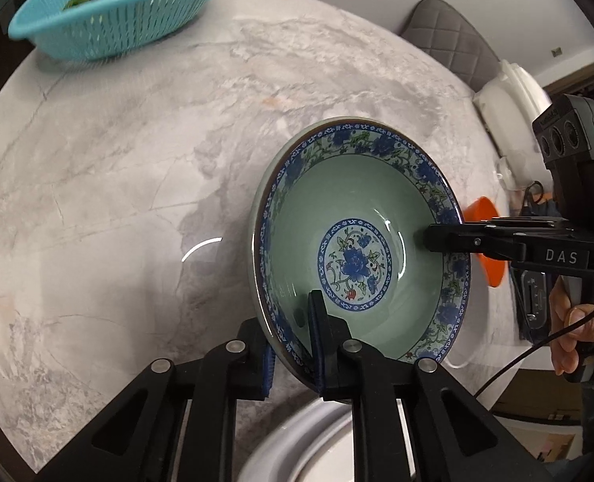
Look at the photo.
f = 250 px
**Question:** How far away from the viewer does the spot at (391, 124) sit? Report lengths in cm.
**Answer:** 24.7 cm

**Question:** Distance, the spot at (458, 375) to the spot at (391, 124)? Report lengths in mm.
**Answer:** 343 mm

